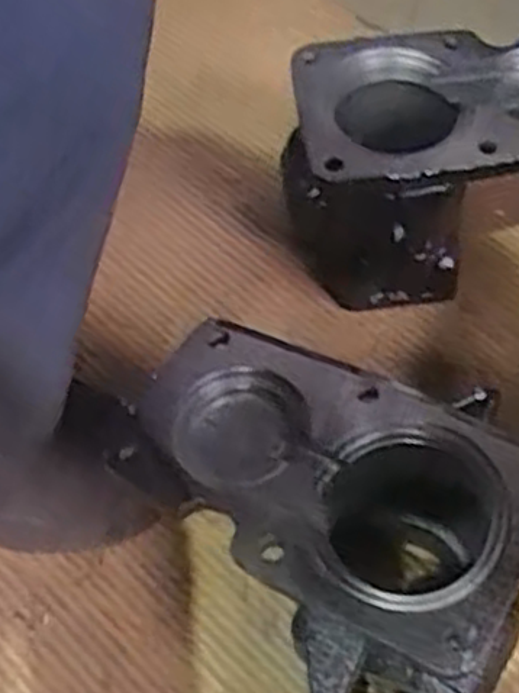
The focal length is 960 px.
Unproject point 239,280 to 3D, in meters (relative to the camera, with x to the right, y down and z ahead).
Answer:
(-0.012, -0.043, 0.638)

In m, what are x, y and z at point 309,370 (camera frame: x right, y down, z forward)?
(0.023, 0.011, 0.446)

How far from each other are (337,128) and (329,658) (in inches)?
11.21

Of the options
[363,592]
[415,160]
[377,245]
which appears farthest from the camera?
[377,245]

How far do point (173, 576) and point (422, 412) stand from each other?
18.5 centimetres

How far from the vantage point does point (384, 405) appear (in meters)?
0.44

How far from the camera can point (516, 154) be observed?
0.51 metres

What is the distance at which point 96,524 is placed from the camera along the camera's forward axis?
0.51m

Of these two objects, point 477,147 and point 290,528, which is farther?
point 477,147

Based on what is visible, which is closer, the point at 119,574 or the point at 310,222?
the point at 119,574

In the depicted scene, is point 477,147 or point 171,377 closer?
point 171,377

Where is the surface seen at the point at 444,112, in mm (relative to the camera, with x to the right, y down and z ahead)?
(106, -134, 549)

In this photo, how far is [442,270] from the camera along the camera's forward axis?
0.60 meters

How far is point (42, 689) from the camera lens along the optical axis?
0.50 meters

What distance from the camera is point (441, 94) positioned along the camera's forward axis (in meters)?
0.56

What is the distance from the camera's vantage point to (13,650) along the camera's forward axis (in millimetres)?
517

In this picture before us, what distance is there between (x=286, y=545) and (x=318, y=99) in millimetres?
263

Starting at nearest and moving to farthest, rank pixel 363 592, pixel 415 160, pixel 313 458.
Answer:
pixel 363 592, pixel 313 458, pixel 415 160

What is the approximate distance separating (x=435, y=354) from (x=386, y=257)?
0.07m

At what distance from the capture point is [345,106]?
544 mm

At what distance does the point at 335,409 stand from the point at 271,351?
4.4 centimetres

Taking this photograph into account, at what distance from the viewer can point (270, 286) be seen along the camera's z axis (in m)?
0.63
